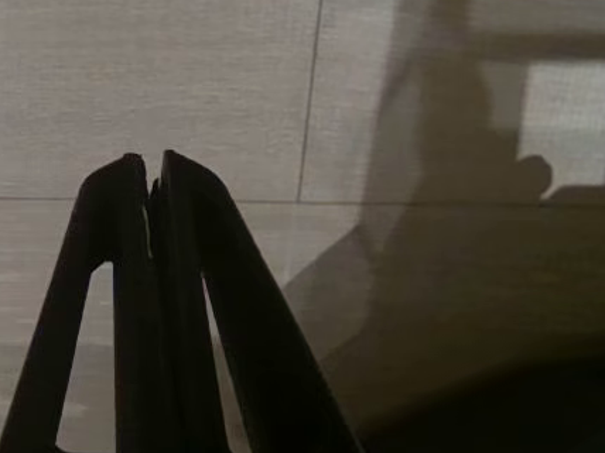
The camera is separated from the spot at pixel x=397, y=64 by 0.48 m.
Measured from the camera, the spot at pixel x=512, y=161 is 0.51 m away.
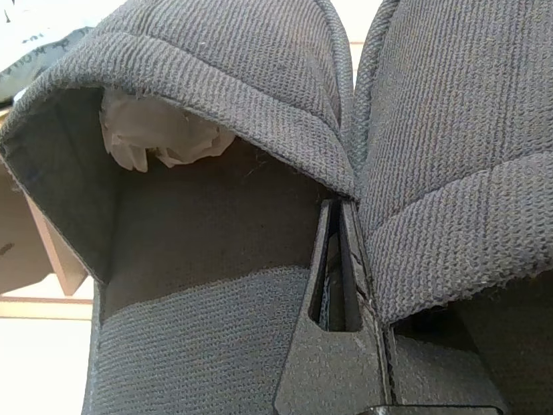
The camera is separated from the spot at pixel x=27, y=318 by 1.02 m.
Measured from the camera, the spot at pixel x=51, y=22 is 0.79 m away.
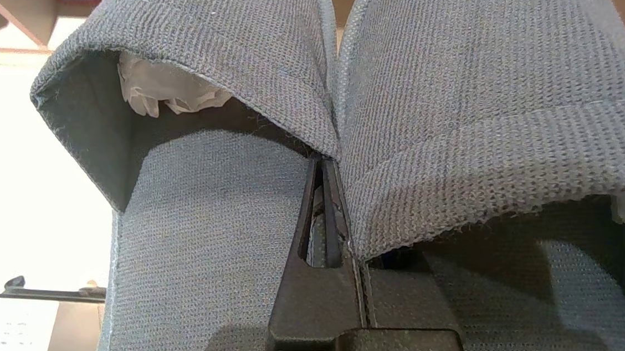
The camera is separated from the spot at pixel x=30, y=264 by 0.65 m.
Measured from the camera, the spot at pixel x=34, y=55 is 0.70 m away.
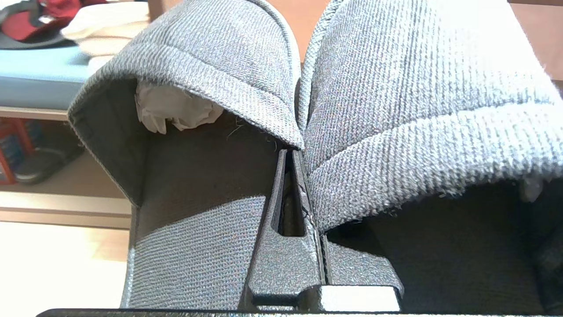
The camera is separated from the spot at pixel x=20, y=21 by 0.93 m.
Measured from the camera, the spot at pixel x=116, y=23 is 0.74 m away.
